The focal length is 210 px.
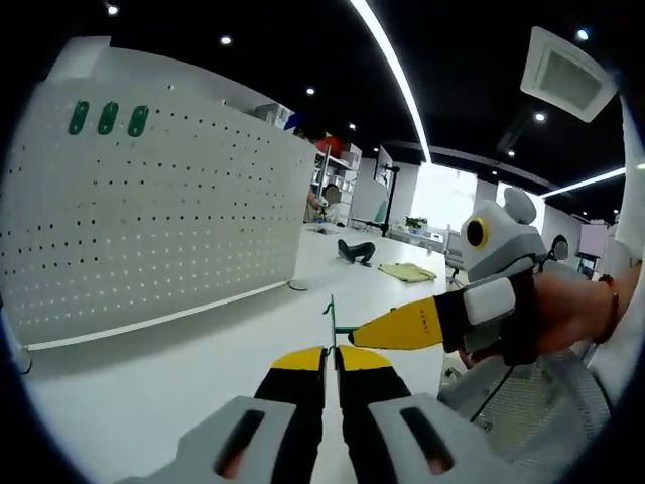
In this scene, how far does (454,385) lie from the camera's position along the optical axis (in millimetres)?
234

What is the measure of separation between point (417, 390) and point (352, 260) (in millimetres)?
656

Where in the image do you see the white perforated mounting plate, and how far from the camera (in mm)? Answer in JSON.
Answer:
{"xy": [161, 232], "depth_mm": 250}

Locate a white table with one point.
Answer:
(151, 383)

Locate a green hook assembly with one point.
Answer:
(334, 324)

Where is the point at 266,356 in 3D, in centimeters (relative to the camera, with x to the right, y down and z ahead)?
(-9.2, 16.6, 28.3)

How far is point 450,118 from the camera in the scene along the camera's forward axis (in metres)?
2.928

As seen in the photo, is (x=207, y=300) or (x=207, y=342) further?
(x=207, y=300)

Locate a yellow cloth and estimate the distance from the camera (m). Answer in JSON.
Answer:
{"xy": [407, 271], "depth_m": 0.869}

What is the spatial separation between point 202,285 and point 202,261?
4.7 centimetres

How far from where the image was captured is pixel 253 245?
0.429 metres

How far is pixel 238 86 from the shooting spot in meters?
2.286

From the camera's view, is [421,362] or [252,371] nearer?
[252,371]

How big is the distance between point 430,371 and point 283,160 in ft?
1.663

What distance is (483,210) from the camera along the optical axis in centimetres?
14.1

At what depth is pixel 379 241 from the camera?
162.1 centimetres

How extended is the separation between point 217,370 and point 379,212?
208.8 cm

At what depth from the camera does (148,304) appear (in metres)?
0.246

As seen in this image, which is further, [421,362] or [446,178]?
[446,178]

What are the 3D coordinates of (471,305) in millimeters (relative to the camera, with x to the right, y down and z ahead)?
(77, 31, 92)

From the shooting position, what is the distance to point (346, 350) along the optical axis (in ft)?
0.332
